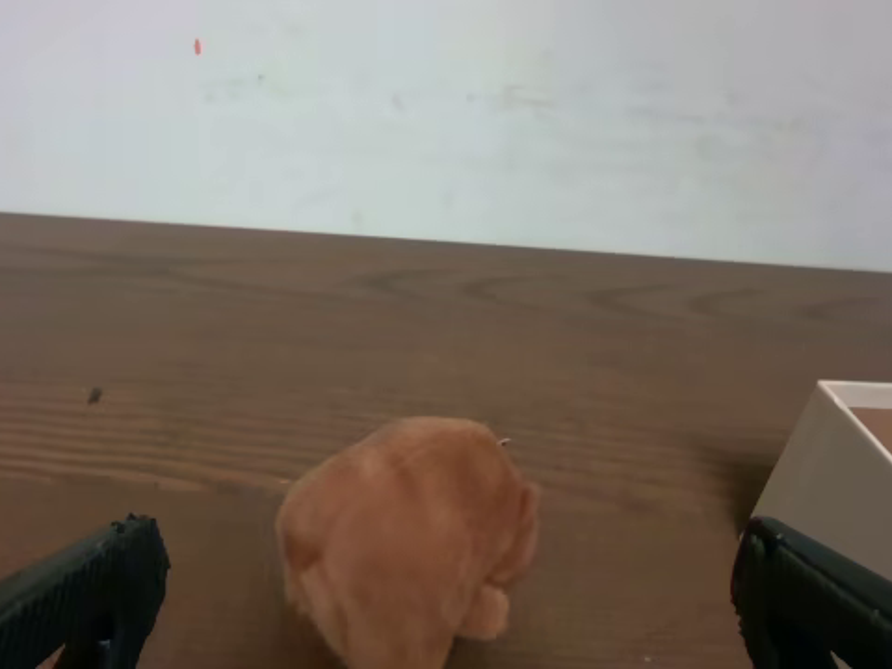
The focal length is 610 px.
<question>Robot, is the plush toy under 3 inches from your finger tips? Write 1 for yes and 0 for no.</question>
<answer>0</answer>
